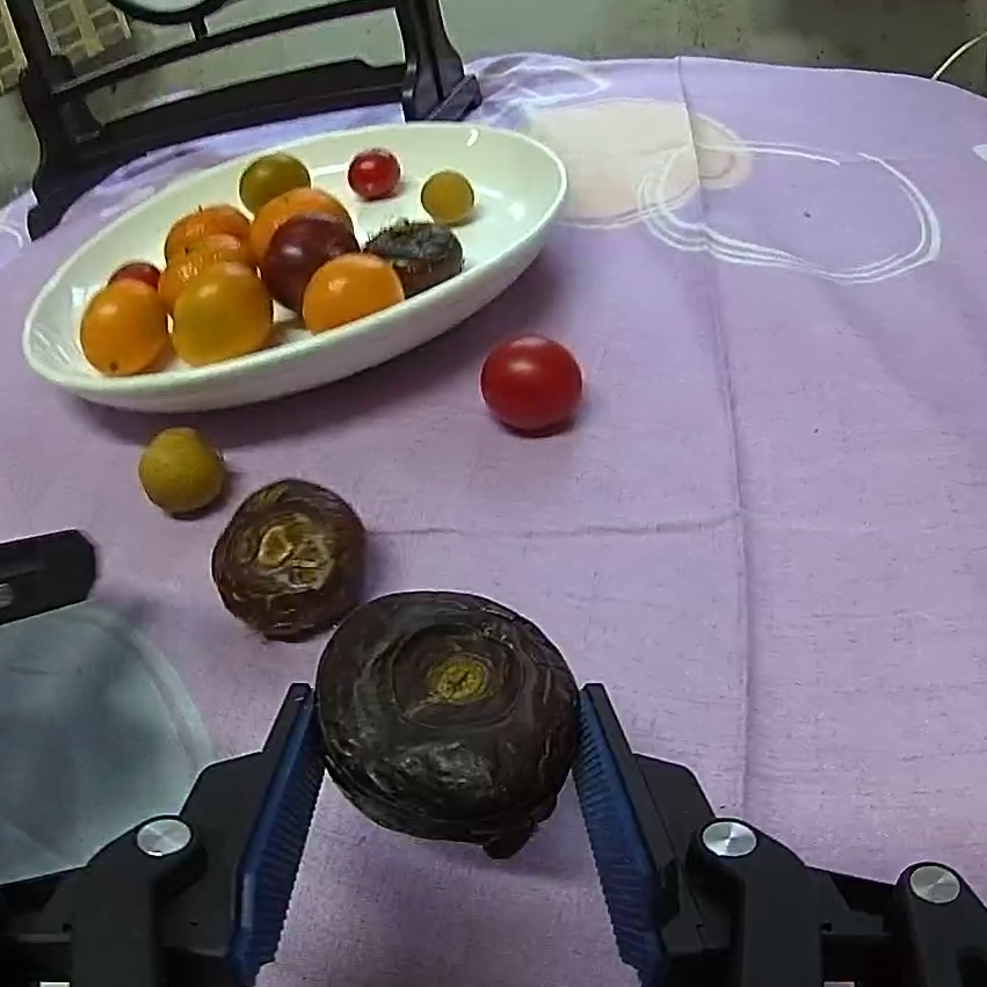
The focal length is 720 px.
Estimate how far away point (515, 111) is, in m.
0.418
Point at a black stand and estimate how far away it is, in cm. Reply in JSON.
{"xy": [81, 147], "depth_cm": 50.5}
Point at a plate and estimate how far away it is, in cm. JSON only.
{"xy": [519, 179], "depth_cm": 30.9}
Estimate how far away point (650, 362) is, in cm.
23.1
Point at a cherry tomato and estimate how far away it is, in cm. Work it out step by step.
Position in the image: (532, 378)
Endpoints: (480, 384), (581, 384)
Size in the image = 581 - 480 = 101 px
True size ≈ 3.0 cm
Distance = focal length * true size / size in the image = 720 * 3.0 / 101 = 21.4 cm
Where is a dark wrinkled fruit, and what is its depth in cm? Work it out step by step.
Position in the image: (442, 692)
Endpoints: (316, 682), (574, 750)
Size in the image = sqrt((574 - 316)^2 + (750 - 682)^2) = 267 px
True size ≈ 4.3 cm
Distance = focal length * true size / size in the image = 720 * 4.3 / 267 = 11.6 cm
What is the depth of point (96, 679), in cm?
18.2
